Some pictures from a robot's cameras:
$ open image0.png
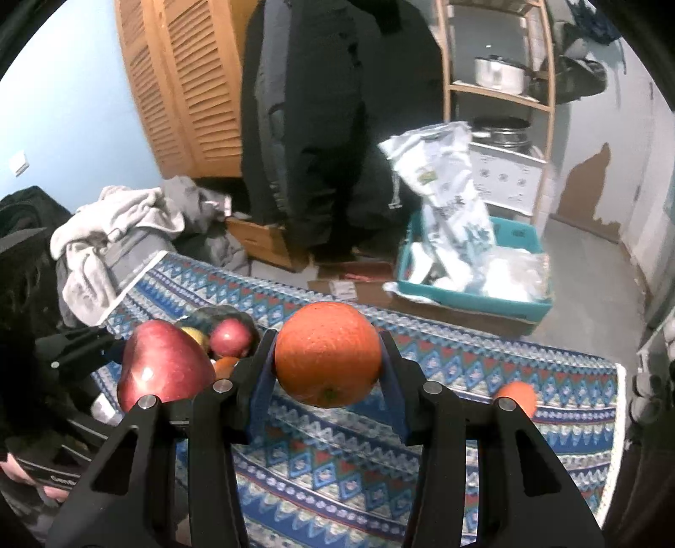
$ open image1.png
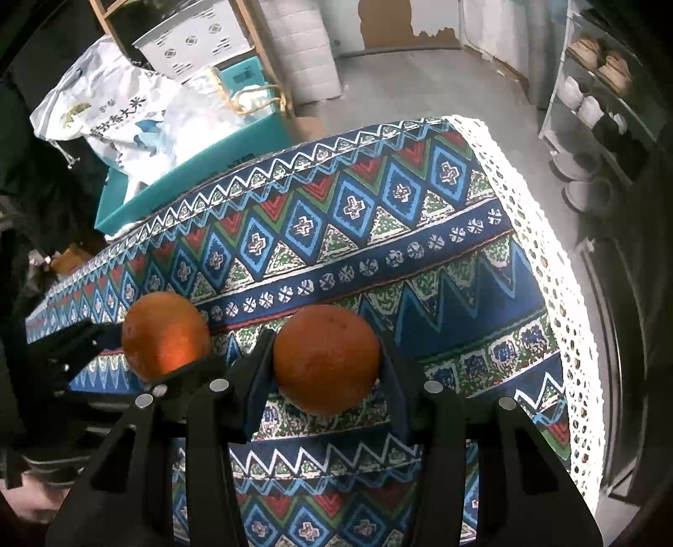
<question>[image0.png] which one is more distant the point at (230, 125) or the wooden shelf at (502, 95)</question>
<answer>The point at (230, 125)</answer>
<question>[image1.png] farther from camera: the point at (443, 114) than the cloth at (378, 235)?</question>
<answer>Yes</answer>
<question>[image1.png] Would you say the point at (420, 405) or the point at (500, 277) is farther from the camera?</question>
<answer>The point at (500, 277)</answer>
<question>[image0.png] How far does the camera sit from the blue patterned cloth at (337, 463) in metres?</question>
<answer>0.268 metres</answer>
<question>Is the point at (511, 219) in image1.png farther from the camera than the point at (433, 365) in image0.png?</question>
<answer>No</answer>
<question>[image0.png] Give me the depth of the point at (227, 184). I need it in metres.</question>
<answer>1.053 metres</answer>
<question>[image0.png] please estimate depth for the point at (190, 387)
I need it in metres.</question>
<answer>0.119 metres</answer>
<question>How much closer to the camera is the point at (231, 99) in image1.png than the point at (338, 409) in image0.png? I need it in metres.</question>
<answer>0.080 metres</answer>
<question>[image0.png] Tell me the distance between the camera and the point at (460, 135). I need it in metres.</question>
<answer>0.456 metres</answer>
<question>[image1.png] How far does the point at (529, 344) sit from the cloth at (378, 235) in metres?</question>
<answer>0.113 metres</answer>
